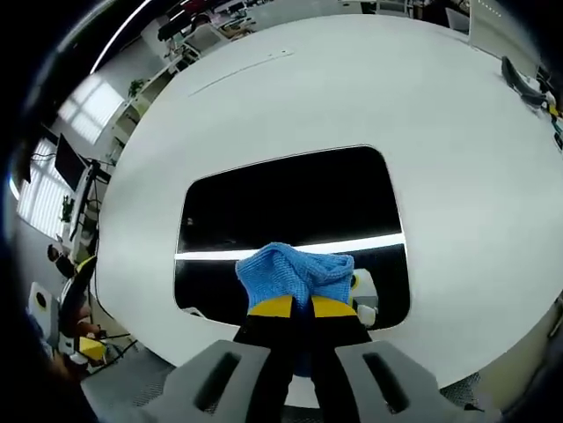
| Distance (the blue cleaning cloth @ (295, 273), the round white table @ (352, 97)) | 222 mm |
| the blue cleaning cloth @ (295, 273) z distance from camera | 106 mm |
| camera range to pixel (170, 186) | 237 mm |
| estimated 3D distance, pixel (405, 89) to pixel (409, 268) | 239 mm |
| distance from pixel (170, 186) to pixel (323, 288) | 259 mm |
